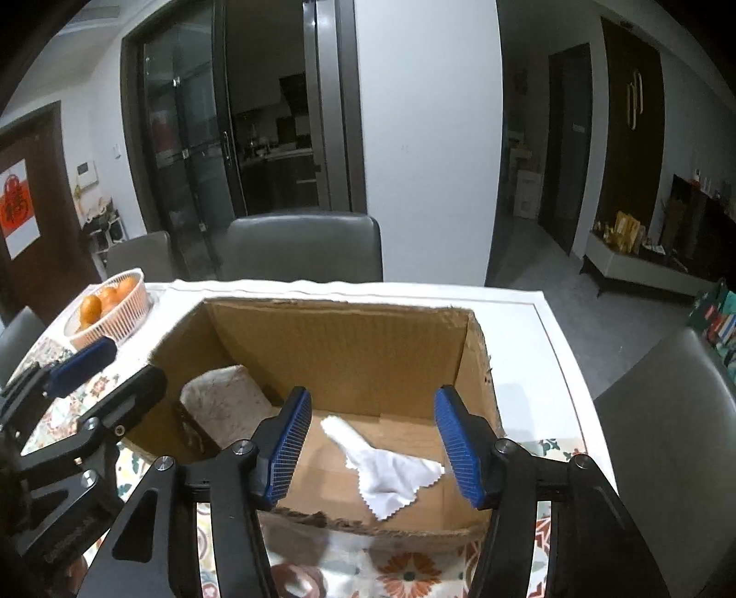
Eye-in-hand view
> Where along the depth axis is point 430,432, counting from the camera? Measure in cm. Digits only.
26.3
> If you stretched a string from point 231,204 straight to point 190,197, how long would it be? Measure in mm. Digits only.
331
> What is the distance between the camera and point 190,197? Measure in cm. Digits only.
138.7
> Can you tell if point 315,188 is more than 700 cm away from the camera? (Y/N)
N.
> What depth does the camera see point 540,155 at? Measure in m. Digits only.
2.404
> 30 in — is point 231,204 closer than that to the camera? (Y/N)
N.
